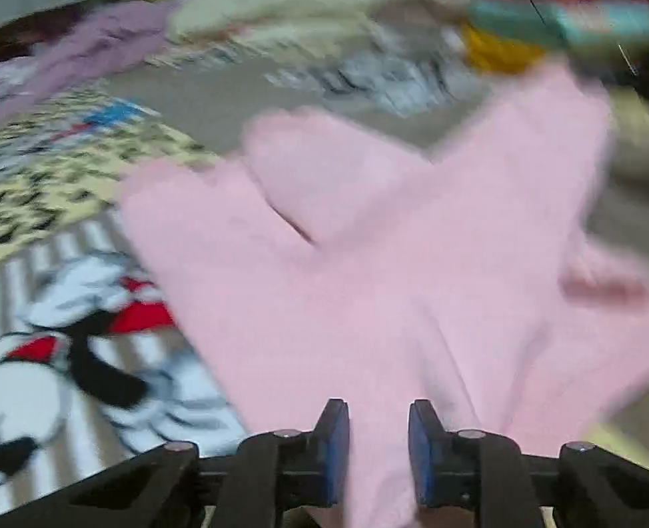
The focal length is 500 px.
Pixel [224, 393] vs pixel [58, 297]: is the first one nearer the camera?
yes
Need the closer of pixel [498, 45] and pixel [15, 365] to the camera. Tell me briefly.
Looks like pixel [15, 365].
depth from camera for pixel [506, 409]
Roughly is fine. Tell me briefly.
Looks like 17 centimeters.
How much distance separates the camera from pixel [595, 418]? Roughly is fine. Tell me briefly.
Estimated at 16 centimeters.
